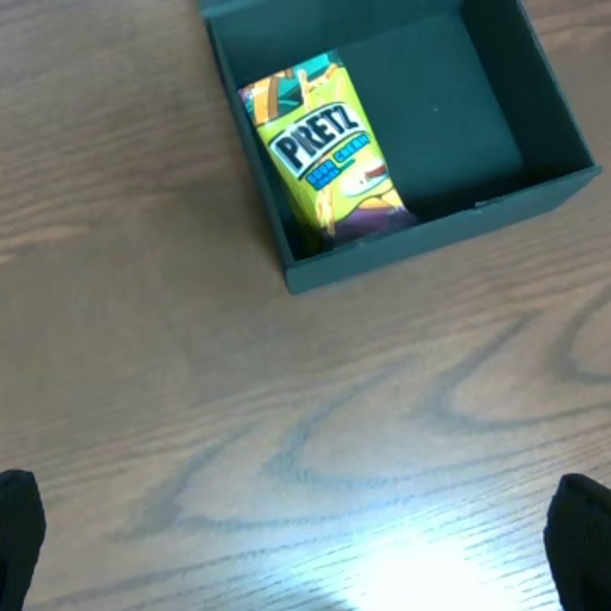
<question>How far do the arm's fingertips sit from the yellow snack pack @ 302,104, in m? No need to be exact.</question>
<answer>approx 0.35m</answer>
